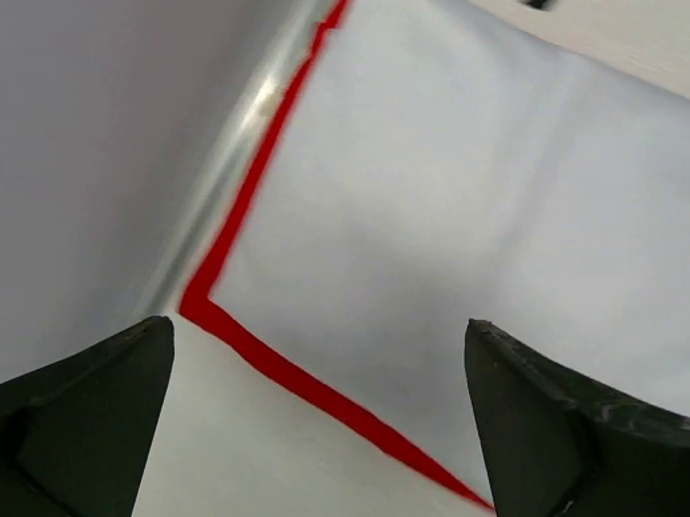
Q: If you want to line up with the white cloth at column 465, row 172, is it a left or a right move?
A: right
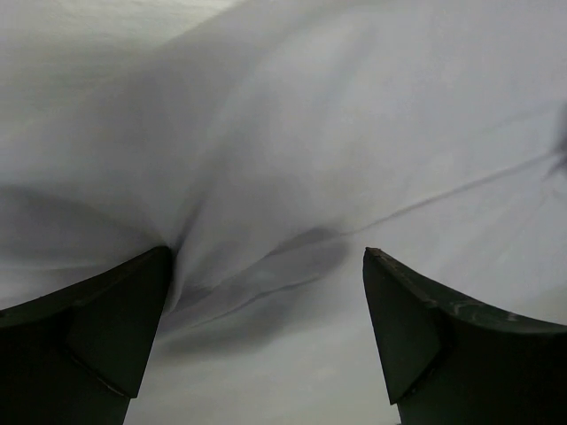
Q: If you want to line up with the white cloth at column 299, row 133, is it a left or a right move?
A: right
